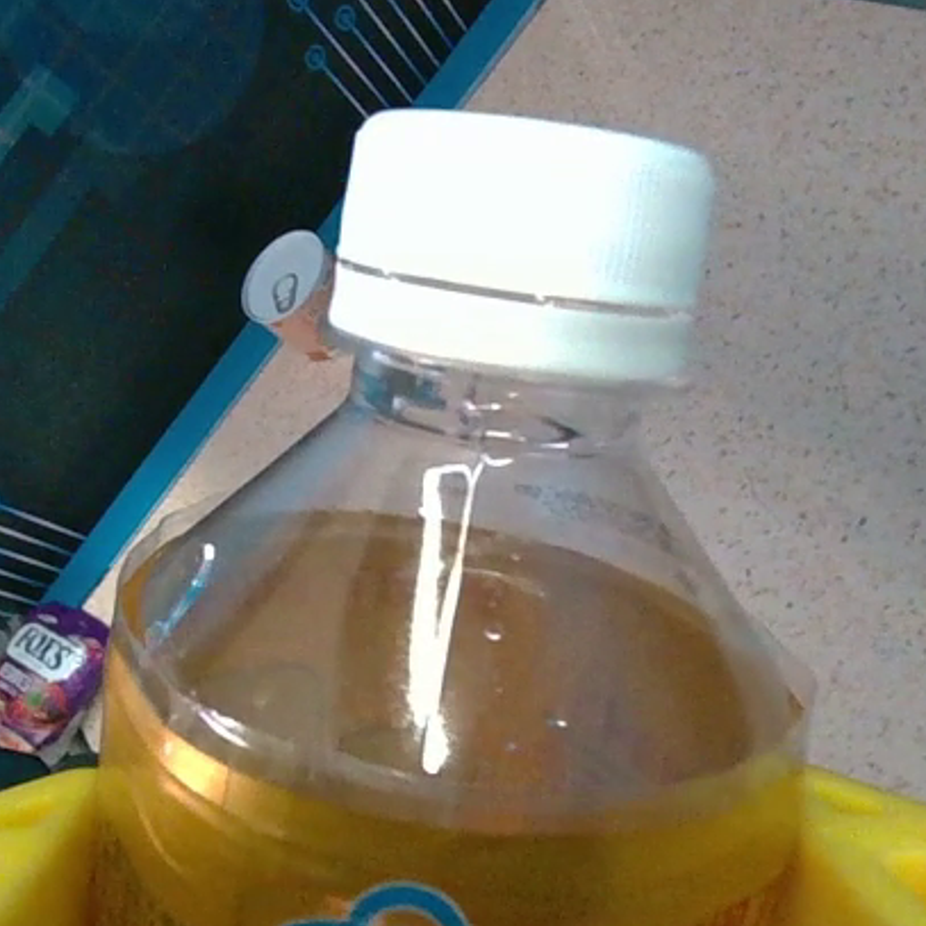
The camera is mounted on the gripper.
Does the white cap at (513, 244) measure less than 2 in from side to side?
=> yes
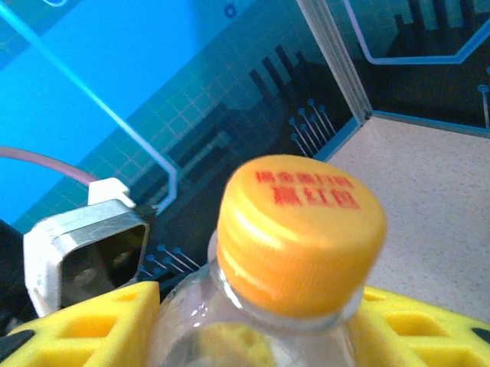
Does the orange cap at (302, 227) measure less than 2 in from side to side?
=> yes
